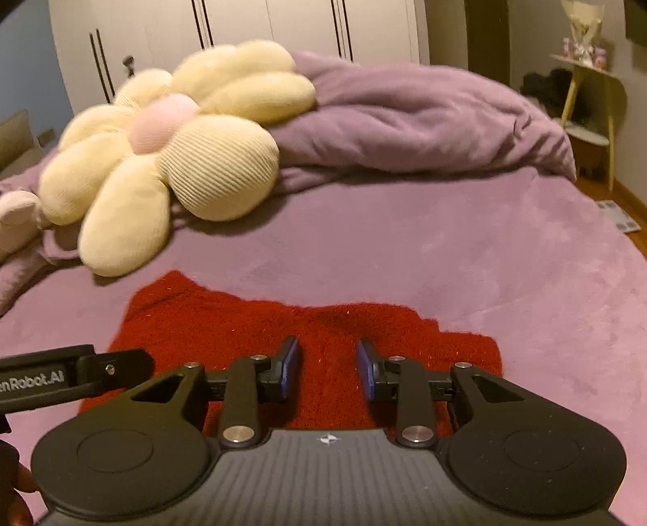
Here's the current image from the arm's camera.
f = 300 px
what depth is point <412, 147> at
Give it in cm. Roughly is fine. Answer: approx. 35 cm
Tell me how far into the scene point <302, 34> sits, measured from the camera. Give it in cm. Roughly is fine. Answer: approx. 136 cm
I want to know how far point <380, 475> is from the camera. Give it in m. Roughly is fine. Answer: approx. 0.04 m
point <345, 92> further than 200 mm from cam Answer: yes
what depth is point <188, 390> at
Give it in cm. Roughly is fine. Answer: approx. 7 cm
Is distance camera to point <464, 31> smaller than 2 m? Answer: no
